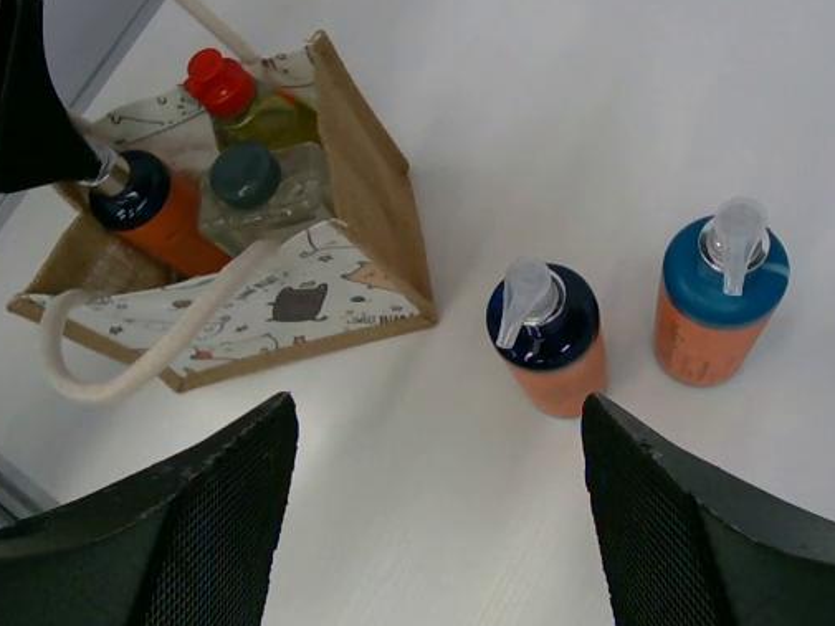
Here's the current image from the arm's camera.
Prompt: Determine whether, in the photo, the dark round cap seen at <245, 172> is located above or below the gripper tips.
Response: above

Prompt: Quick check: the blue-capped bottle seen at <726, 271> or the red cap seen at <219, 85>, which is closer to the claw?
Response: blue-capped bottle

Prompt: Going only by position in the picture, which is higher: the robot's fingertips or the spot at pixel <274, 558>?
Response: the robot's fingertips

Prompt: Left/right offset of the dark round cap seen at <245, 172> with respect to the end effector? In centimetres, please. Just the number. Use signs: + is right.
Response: -10.2

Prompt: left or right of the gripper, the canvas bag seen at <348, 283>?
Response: left

